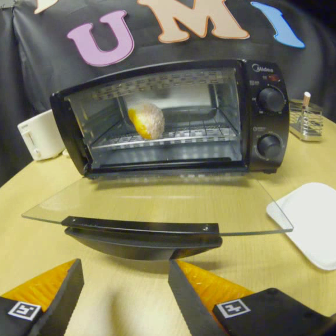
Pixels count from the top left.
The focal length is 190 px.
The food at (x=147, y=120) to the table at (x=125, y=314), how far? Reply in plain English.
Straight line: 281 millimetres.

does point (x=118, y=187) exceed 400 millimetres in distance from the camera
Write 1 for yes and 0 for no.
0

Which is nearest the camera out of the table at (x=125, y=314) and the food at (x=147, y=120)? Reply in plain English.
The nearer one is the table.

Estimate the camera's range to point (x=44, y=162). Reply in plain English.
I'd estimate 543 millimetres.

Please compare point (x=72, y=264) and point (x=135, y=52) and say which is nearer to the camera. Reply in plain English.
Point (x=72, y=264), it seems.

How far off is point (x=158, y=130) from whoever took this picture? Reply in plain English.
282 millimetres, roughly.

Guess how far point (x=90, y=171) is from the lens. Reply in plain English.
It's about 314 millimetres away.

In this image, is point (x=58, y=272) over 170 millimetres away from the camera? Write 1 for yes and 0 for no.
0

